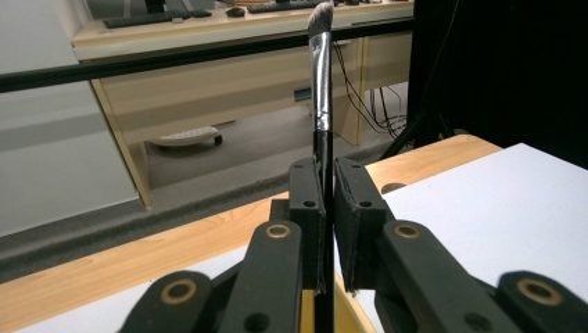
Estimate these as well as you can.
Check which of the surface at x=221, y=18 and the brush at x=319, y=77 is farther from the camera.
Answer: The surface at x=221, y=18.
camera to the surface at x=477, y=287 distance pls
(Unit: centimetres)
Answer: Around 5.3 centimetres.
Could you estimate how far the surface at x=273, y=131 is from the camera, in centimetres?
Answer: Around 204.7 centimetres.
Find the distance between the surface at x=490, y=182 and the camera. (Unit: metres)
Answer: Around 0.429 metres.
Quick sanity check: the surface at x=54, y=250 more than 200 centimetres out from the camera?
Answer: Nope.
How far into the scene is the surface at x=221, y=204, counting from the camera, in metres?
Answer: Around 1.425 metres.
